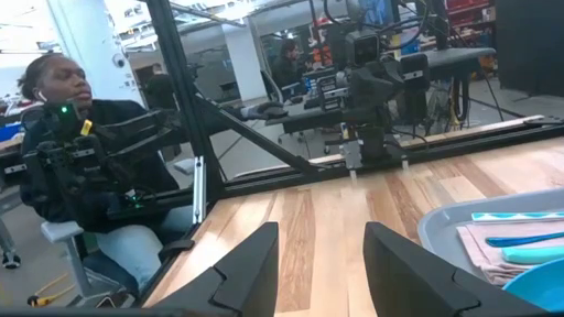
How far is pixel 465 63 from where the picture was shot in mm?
1200

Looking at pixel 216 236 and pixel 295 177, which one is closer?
pixel 216 236

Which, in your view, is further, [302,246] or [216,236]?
[216,236]

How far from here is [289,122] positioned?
1291 mm

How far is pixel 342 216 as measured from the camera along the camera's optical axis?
0.585 m

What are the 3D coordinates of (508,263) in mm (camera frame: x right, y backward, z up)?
(236, -363, -110)

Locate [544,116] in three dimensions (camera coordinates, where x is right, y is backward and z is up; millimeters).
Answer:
(577, -777, 93)

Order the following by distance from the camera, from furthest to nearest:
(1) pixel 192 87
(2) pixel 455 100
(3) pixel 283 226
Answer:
1. (2) pixel 455 100
2. (1) pixel 192 87
3. (3) pixel 283 226

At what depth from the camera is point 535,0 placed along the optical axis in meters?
3.737

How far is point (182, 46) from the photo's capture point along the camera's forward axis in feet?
2.424

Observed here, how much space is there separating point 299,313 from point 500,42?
4.972 metres

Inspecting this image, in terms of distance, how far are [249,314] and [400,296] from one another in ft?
0.118

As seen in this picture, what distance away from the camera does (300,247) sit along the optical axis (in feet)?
1.713

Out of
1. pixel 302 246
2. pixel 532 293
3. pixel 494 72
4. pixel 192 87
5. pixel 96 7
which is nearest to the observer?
pixel 532 293

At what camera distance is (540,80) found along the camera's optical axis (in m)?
3.917

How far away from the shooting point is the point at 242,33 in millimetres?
4682

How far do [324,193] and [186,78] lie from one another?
1.192 feet

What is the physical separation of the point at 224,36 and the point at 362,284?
4693mm

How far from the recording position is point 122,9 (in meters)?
4.548

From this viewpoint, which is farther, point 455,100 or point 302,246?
point 455,100

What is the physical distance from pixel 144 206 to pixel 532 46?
178.54 inches

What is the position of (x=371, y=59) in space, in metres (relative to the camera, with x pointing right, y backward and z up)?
(0.146, -0.587, 0.160)
